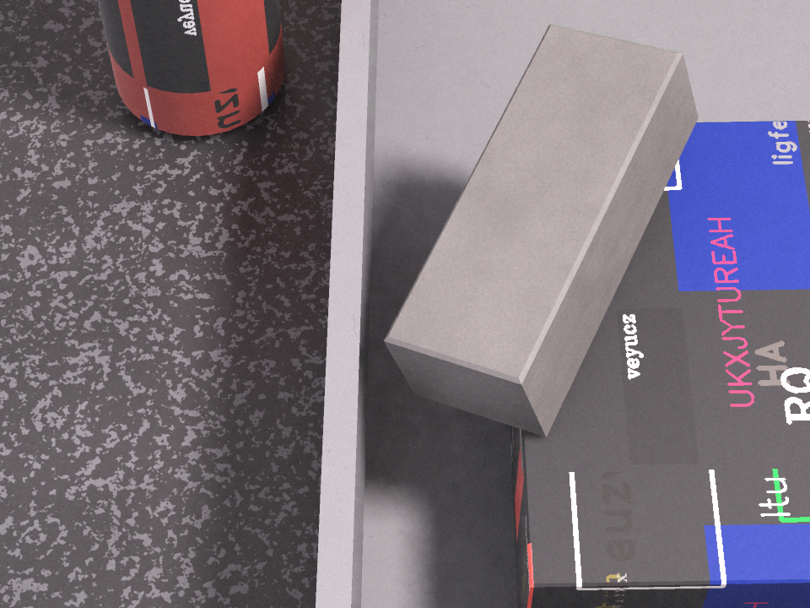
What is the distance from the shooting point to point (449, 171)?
0.69 m

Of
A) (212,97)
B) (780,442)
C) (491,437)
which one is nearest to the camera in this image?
(780,442)

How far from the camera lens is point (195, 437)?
2.086 feet

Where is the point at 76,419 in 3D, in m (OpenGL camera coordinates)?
(-0.113, -0.040, -0.640)

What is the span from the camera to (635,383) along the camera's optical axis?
57.5 cm

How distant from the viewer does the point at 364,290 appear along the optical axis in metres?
0.61

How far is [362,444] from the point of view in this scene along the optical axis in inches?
23.57

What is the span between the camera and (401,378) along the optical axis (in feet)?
2.11

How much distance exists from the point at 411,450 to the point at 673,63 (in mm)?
157

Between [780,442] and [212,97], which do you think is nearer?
[780,442]

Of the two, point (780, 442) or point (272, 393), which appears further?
point (272, 393)

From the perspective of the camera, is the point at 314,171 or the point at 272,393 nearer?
the point at 272,393

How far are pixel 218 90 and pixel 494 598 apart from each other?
8.30 inches

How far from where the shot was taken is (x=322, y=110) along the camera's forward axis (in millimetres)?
709

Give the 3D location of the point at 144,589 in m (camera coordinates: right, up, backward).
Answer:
(-0.085, -0.093, -0.607)

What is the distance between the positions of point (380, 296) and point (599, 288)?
0.11 metres

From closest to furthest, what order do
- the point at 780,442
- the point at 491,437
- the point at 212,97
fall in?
the point at 780,442, the point at 491,437, the point at 212,97

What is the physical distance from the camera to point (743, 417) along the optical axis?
0.57 metres

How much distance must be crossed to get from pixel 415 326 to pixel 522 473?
0.06 metres

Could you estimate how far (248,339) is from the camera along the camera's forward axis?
656 mm

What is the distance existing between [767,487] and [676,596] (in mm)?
43

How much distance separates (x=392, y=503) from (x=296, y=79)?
0.607 ft

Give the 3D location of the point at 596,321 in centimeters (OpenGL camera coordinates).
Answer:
(5.9, -0.5, -57.5)
